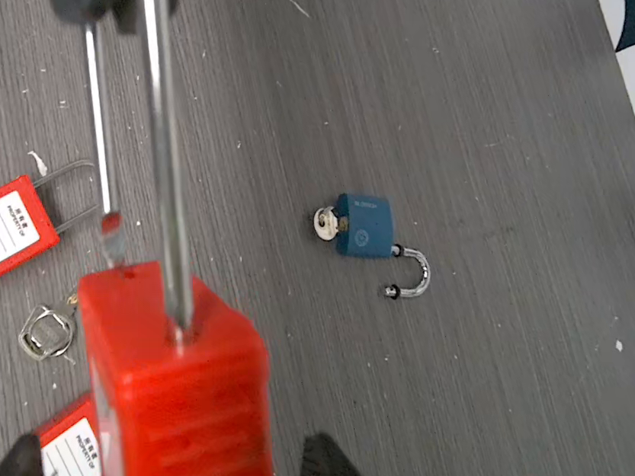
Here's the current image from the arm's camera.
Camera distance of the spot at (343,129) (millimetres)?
~378 millimetres
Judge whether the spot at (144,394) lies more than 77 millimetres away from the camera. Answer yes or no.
No
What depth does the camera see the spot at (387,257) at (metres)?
~0.386 metres
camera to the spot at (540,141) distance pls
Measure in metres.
~0.487 metres
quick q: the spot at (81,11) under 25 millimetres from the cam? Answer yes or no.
No
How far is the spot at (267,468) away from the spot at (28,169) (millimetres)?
~248 millimetres
